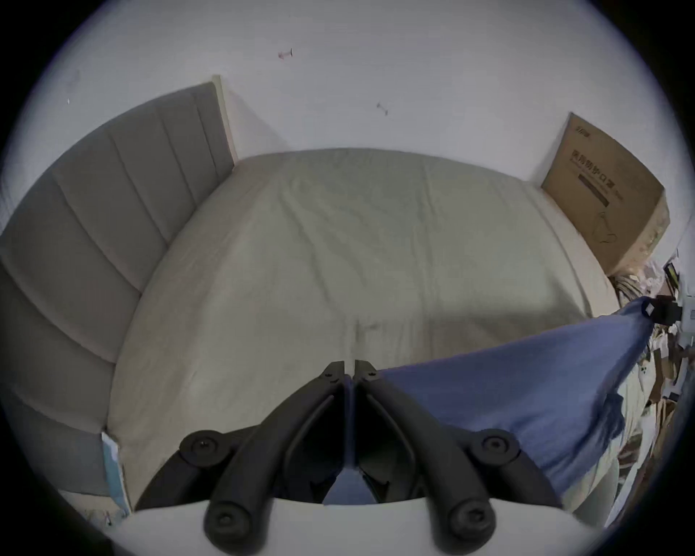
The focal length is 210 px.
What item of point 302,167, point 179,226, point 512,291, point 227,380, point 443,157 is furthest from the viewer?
point 443,157

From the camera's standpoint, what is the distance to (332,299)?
30.4 centimetres

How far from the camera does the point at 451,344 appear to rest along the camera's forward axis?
261 millimetres

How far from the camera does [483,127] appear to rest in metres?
0.561

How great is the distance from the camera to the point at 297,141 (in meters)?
0.673

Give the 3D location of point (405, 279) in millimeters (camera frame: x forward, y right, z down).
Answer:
(327, 93, 1)

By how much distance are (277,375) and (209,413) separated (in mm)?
119

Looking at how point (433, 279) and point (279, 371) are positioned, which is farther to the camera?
point (433, 279)

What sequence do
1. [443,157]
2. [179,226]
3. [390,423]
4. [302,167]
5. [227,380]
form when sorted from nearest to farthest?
1. [390,423]
2. [227,380]
3. [179,226]
4. [302,167]
5. [443,157]

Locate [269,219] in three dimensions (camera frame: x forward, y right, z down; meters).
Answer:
(0.421, -0.171, -0.131)

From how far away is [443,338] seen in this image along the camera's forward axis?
0.266 m

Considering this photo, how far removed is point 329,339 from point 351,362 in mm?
43

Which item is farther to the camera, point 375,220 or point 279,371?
point 375,220

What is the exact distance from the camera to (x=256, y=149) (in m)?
0.681

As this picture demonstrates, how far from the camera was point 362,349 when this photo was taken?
0.855ft

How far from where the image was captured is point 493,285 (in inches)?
12.62

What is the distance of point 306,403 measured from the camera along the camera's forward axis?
72 mm

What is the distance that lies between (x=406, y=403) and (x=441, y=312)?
0.253 metres

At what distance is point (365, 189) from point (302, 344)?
15.81 inches

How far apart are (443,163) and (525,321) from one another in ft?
2.101

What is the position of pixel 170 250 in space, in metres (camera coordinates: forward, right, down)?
(0.381, -0.437, -0.071)

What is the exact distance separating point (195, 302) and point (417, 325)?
369 millimetres

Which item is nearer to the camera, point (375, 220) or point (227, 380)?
point (227, 380)
